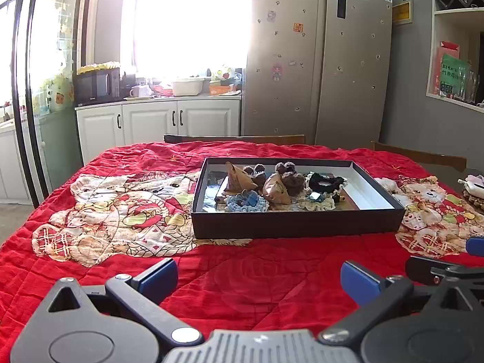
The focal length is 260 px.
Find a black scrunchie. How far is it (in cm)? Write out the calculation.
Location: (315, 179)
Endpoints: (309, 181), (340, 186)
Apparent span = √((340 − 309)² + (186 − 181)²) = 31 px
True span ≈ 5.5 cm
Distance from the camera = focal length × true span / apparent span = 260 × 5.5 / 31 = 46.1 cm
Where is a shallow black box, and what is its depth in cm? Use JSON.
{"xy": [379, 214], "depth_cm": 35.5}
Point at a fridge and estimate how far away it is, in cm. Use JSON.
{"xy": [319, 51], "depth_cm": 131.4}
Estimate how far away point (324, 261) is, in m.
0.31
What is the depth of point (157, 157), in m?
0.59
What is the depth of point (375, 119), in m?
1.54
